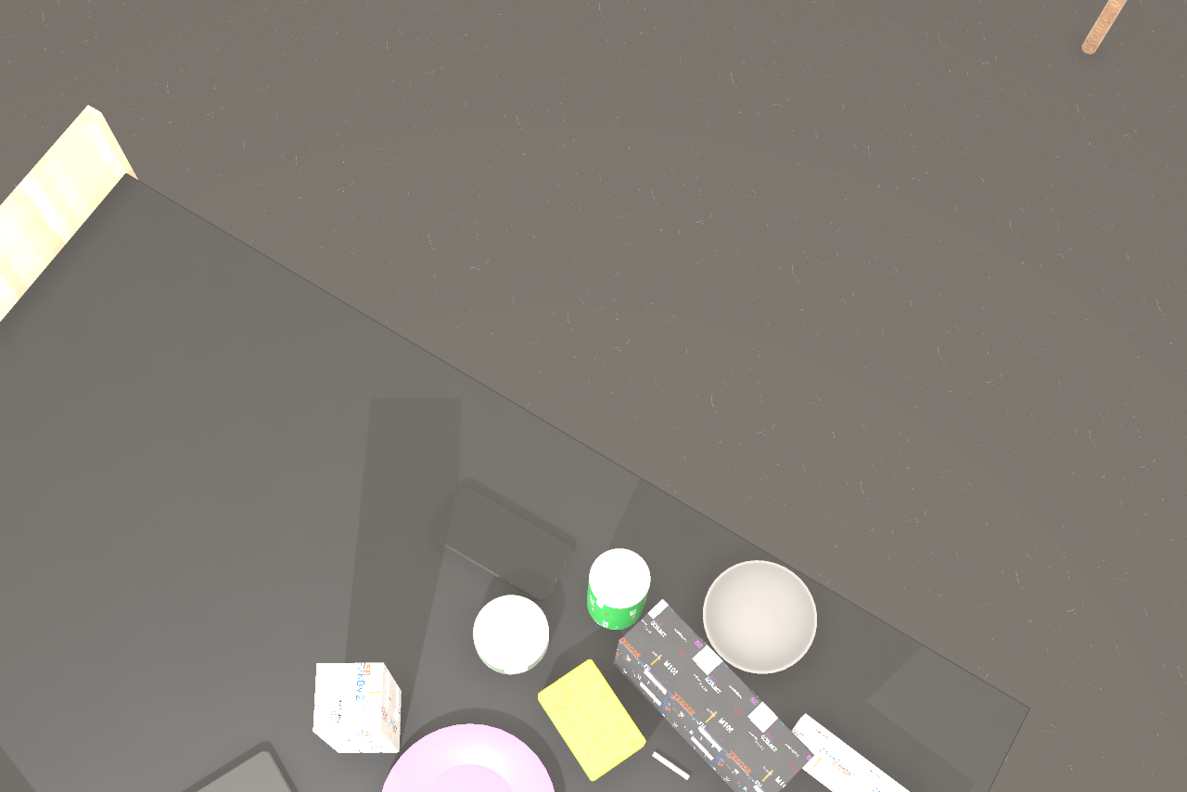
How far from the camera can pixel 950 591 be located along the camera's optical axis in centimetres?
235.5

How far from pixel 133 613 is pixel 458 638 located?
372mm

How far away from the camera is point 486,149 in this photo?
262.5cm

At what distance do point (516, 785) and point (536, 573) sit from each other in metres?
0.238

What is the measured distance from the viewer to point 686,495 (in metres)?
2.401

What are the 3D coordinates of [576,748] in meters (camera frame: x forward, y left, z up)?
(1.543, 0.019, -0.382)

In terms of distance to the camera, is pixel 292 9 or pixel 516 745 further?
pixel 292 9

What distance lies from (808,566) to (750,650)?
76.4 centimetres

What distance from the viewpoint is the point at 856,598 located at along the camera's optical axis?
2346 millimetres

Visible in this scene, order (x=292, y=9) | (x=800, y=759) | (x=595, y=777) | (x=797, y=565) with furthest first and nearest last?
(x=292, y=9) > (x=797, y=565) > (x=595, y=777) > (x=800, y=759)

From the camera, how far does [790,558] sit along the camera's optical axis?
2367 millimetres

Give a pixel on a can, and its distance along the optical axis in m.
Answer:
(618, 588), 1.522 m

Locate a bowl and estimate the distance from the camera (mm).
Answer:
(759, 617), 1635 mm

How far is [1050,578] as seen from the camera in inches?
93.20

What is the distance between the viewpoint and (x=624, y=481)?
66.61 inches

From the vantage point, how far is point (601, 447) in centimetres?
242.7

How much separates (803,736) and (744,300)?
3.657ft

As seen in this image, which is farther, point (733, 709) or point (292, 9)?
point (292, 9)

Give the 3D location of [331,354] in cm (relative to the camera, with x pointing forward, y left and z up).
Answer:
(173.9, 32.0, 5.0)
